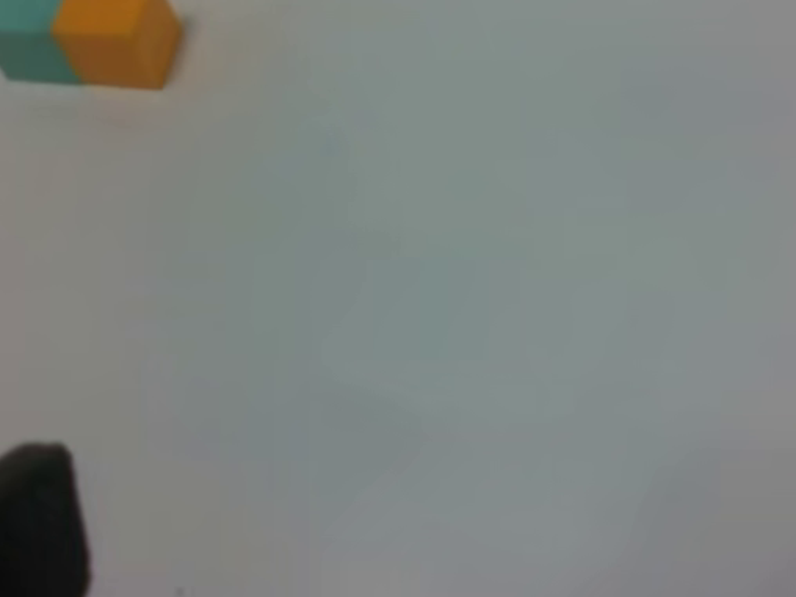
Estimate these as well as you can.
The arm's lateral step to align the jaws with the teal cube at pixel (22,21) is 17.0 cm left.
